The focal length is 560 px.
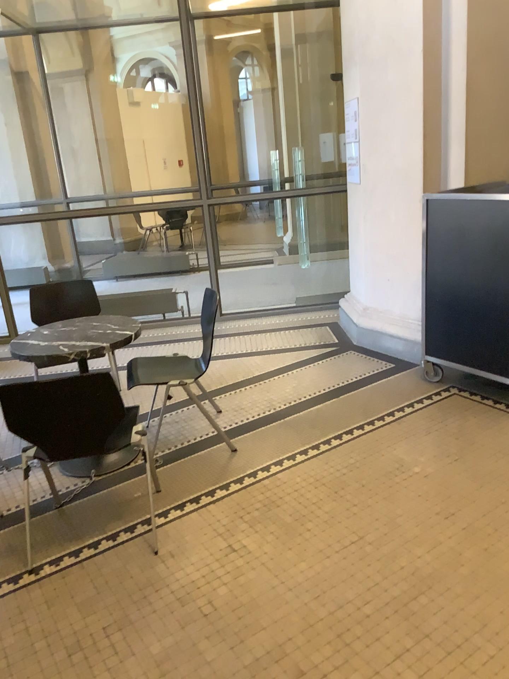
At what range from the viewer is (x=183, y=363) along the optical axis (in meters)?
3.60

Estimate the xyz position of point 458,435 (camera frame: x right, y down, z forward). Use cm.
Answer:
(109, 54, 298)

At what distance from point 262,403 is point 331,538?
1375 mm

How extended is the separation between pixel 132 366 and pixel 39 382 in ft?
4.60

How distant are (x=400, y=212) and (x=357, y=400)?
1.40 meters

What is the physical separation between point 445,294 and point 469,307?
0.17 m

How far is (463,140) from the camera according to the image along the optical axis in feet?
12.0

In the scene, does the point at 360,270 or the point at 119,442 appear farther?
the point at 360,270

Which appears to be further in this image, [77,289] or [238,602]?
[77,289]

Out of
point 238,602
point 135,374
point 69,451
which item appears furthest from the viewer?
point 135,374

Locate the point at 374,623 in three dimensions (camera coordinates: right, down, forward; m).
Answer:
(0.40, 0.96, 1.86)

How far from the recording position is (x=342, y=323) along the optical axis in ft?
15.4

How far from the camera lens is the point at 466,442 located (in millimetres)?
2898

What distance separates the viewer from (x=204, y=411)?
311 cm

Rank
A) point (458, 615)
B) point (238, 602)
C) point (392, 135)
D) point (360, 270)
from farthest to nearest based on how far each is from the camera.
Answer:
1. point (360, 270)
2. point (392, 135)
3. point (238, 602)
4. point (458, 615)

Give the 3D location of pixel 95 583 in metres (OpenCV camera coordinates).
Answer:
(-0.60, 0.96, 2.16)

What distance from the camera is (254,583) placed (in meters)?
2.08

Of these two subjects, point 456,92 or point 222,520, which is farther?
point 456,92

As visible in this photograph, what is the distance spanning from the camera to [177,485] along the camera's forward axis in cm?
275

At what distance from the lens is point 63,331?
2.98m

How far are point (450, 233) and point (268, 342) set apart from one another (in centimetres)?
187

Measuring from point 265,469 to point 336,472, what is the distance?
14.2 inches

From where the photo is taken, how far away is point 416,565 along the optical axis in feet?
6.88
